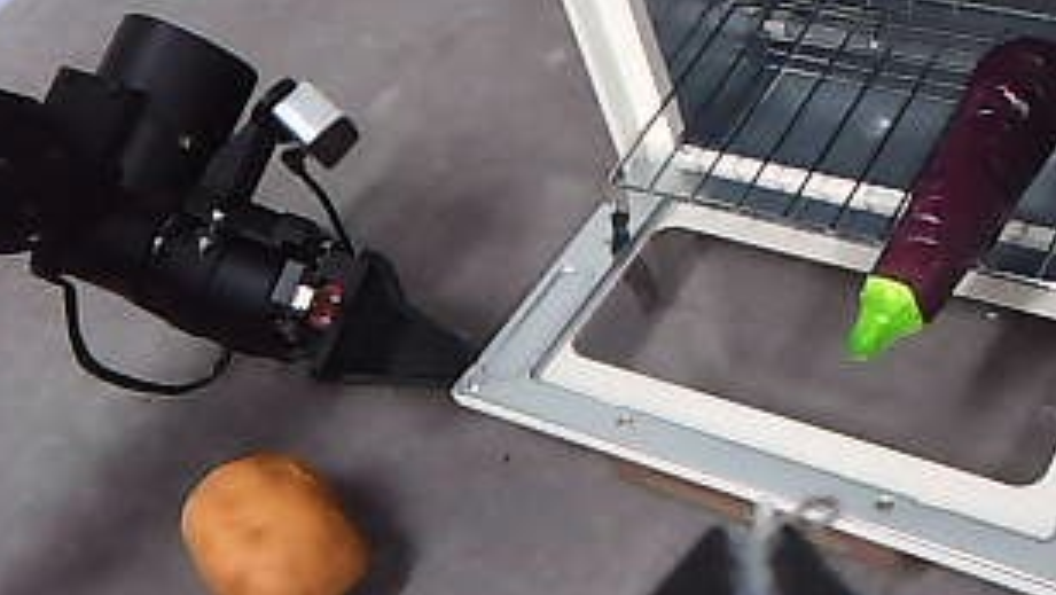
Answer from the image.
<question>Should the camera swing left or right to bring the eggplant toward the centre of the view? Return JSON.</question>
<answer>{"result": "right"}</answer>
<question>Going by the picture, should the eggplant be shifted right or left to make it less off-centre? Return JSON.</question>
<answer>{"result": "left"}</answer>
